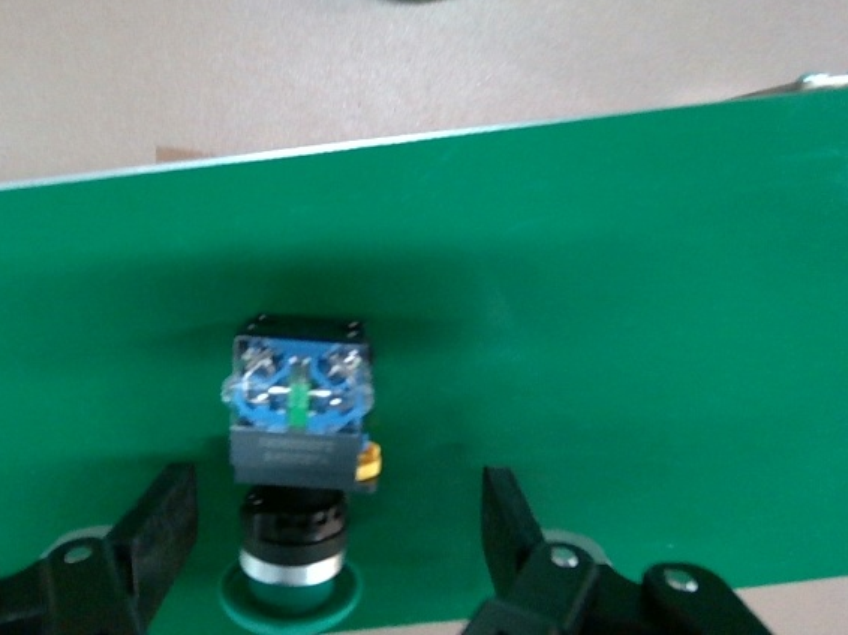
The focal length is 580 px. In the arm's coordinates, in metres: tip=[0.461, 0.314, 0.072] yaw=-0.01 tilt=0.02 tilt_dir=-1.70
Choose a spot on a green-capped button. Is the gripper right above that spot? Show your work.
Green-capped button: at (298, 478)
Going straight down, the gripper lands at: (343, 488)
Gap right in the image: about -0.009 m
Gap up in the image: about 0.014 m
Image right, in the arm's axes = (cos(yaw), sin(yaw)) = (cos(-0.01), sin(-0.01)) = (1.000, -0.010)
Image up, in the arm's axes = (-sin(yaw), cos(yaw)) = (0.010, 1.000)
Move = gap right * image right + gap up * image up = -0.009 * (1.000, -0.010) + 0.014 * (0.010, 1.000) = (-0.009, 0.014) m
Target = tip + move = (0.461, 0.314) + (-0.009, 0.014) = (0.452, 0.328) m
Length of the move = sqrt((-0.009)^2 + 0.014^2) = 0.017 m
Lined up (within 0.02 m)? 0.017 < 0.02, so yes
